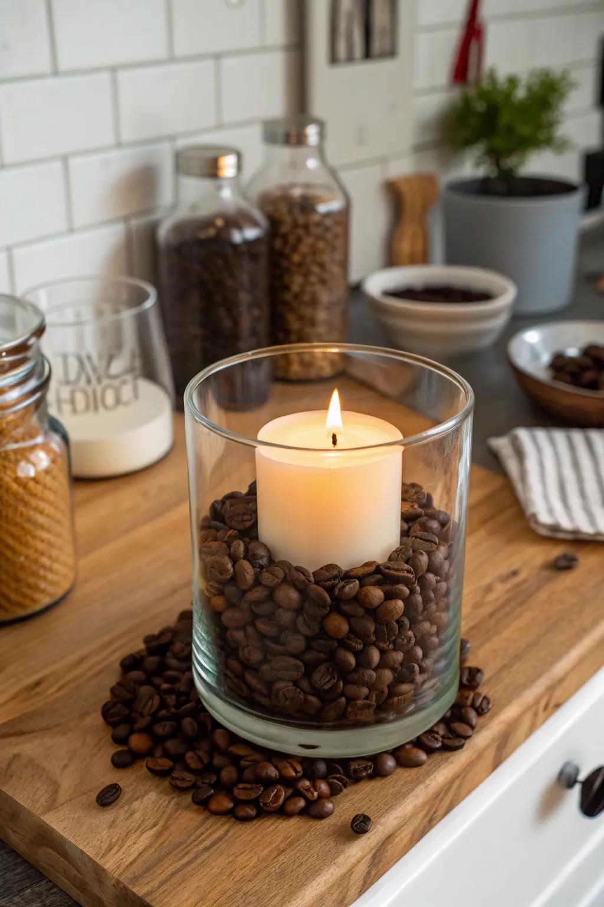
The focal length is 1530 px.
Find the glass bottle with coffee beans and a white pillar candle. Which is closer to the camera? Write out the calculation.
Glass bottle with coffee beans: pixel (212, 268), depth ≈ 116.6 cm
White pillar candle: pixel (329, 488), depth ≈ 79.4 cm
Compare the depths: 79.4 < 116.6
Closer: white pillar candle
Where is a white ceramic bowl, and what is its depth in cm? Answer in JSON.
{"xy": [438, 316], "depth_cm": 128.1}
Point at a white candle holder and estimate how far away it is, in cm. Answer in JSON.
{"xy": [330, 547], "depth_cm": 80.2}
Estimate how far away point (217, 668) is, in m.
0.836
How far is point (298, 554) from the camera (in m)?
0.805
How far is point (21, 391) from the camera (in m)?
0.918
